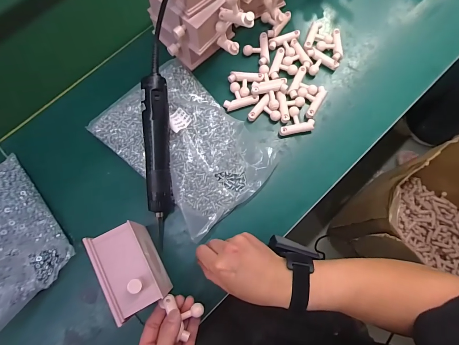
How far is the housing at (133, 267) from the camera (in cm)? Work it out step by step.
Opposite edges: (112, 229), (144, 308)
Physical span ≈ 11.1 cm
Span in pixels = sqrt((144 - 112)^2 + (308 - 229)^2) = 85 px
Focal length ≈ 280 px
Distance = focal length * physical span / span in pixels = 280 * 11.1 / 85 = 36.6 cm
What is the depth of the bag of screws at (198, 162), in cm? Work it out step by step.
Opposite edges: (129, 90), (240, 204)
Physical span ≈ 25.4 cm
Span in pixels = sqrt((240 - 129)^2 + (204 - 90)^2) = 159 px
Distance = focal length * physical span / span in pixels = 280 * 25.4 / 159 = 44.7 cm
